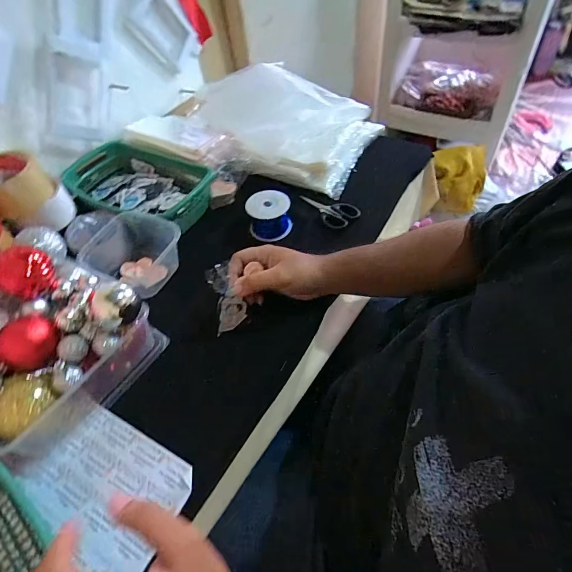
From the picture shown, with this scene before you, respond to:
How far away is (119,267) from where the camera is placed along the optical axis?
57.2 cm

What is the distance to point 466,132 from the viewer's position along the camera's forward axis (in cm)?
149.7

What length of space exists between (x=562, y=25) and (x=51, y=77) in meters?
2.533

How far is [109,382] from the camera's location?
45.6cm

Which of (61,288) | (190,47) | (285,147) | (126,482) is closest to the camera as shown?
(126,482)

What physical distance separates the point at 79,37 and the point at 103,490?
654 mm

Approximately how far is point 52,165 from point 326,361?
570mm

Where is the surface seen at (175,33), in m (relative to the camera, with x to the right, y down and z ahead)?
(-0.218, -0.500, 0.734)

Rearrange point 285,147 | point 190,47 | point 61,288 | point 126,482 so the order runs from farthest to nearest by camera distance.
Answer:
point 190,47, point 285,147, point 61,288, point 126,482

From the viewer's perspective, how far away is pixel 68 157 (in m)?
0.649

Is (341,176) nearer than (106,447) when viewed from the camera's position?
No

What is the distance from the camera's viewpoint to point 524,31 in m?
1.226

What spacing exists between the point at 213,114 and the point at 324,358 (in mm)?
562

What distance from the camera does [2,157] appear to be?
529mm

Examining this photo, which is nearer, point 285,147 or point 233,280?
point 233,280

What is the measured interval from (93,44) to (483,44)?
1194 mm

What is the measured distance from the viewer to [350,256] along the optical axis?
1.545 feet

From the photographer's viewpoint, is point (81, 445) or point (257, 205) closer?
point (81, 445)

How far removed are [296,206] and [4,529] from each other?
541 mm

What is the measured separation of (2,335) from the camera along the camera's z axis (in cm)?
38.3

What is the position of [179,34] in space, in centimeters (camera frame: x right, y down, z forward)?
(-21.2, -50.1, 74.0)

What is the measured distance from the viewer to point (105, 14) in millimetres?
615

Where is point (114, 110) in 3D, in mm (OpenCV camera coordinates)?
(-308, -315, 665)
